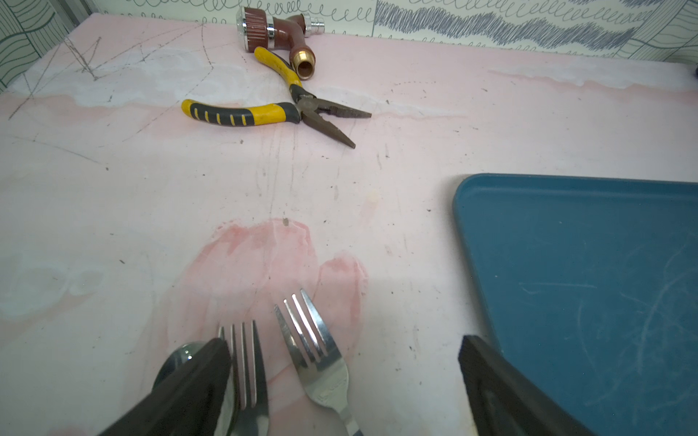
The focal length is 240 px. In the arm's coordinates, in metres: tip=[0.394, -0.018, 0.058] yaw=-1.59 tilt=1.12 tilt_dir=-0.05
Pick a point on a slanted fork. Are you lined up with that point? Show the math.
Slanted fork: pixel (313, 350)
Going straight down, the gripper lands at: (340, 366)
Offset right in the image ~ -0.015 m
Offset up in the image ~ 0.008 m
Image right, in the arm's axes = (cos(yaw), sin(yaw)) = (cos(-1.59), sin(-1.59)) = (-0.019, -1.000)
Image up, in the arm's axes = (-sin(yaw), cos(yaw)) = (1.000, -0.019)
Move = offset right * image right + offset up * image up = -0.015 * (-0.019, -1.000) + 0.008 * (1.000, -0.019) = (0.008, 0.015) m
Goal = tip + move = (0.394, -0.018) + (0.008, 0.015) = (0.402, -0.003) m
Length of the move = sqrt(0.008**2 + 0.015**2) = 0.017 m
Lined up (within 0.02 m)? 0.017 < 0.02, so yes
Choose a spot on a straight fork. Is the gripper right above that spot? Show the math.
Straight fork: pixel (244, 362)
Going straight down, the gripper lands at: (340, 366)
Offset right in the image ~ -0.050 m
Offset up in the image ~ 0.002 m
Image right, in the arm's axes = (cos(yaw), sin(yaw)) = (cos(-1.59), sin(-1.59)) = (-0.019, -1.000)
Image up, in the arm's axes = (-sin(yaw), cos(yaw)) = (1.000, -0.019)
Move = offset right * image right + offset up * image up = -0.050 * (-0.019, -1.000) + 0.002 * (1.000, -0.019) = (0.003, 0.050) m
Goal = tip + move = (0.394, -0.018) + (0.003, 0.050) = (0.397, 0.032) m
Length of the move = sqrt(0.003**2 + 0.050**2) = 0.050 m
Lined up (within 0.02 m)? 0.050 >= 0.02, so no
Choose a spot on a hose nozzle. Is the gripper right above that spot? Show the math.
Hose nozzle: pixel (279, 31)
Going straight down, the gripper lands at: (340, 366)
Offset right in the image ~ -0.072 m
Offset up in the image ~ 0.296 m
Image right, in the arm's axes = (cos(yaw), sin(yaw)) = (cos(-1.59), sin(-1.59)) = (-0.019, -1.000)
Image up, in the arm's axes = (-sin(yaw), cos(yaw)) = (1.000, -0.019)
Move = offset right * image right + offset up * image up = -0.072 * (-0.019, -1.000) + 0.296 * (1.000, -0.019) = (0.297, 0.066) m
Goal = tip + move = (0.394, -0.018) + (0.297, 0.066) = (0.691, 0.048) m
Length of the move = sqrt(0.297**2 + 0.066**2) = 0.304 m
Lined up (within 0.02 m)? 0.304 >= 0.02, so no
